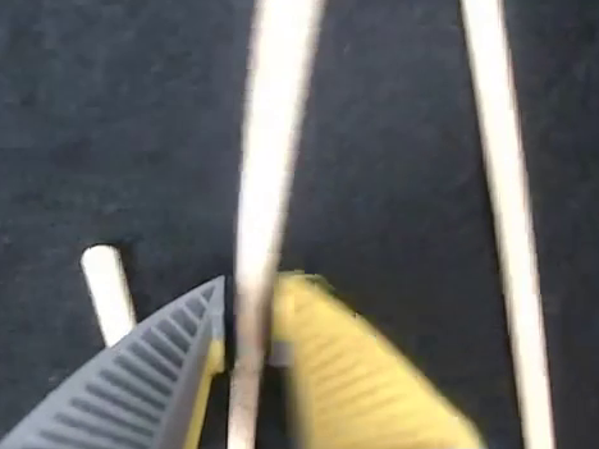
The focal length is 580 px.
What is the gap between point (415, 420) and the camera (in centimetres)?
8.9

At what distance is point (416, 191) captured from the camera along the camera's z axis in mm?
129

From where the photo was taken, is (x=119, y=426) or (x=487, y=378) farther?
(x=487, y=378)

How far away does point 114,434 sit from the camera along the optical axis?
0.277 feet

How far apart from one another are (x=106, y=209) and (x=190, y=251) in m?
0.02

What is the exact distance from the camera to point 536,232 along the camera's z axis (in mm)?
133

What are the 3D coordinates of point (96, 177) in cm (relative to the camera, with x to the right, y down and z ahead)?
(-4.3, -1.0, 12.0)

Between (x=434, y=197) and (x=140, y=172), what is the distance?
0.06 m

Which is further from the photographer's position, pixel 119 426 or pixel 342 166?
pixel 342 166

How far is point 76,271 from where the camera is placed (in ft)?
0.41

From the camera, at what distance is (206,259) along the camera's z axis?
0.13 meters

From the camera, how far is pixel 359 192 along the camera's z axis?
5.02 inches

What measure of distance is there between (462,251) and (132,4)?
8.8cm

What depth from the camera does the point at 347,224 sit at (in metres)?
0.13

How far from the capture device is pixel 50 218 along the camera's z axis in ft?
0.40

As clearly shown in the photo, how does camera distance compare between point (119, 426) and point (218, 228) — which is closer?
point (119, 426)

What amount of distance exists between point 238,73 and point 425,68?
0.125 feet

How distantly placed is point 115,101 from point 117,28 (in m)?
0.01

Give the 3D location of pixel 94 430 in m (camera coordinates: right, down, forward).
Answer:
(-0.030, 0.030, 0.085)

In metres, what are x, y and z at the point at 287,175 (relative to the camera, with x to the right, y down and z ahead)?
(-0.003, -0.010, 0.125)

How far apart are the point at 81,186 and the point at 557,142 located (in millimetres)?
101
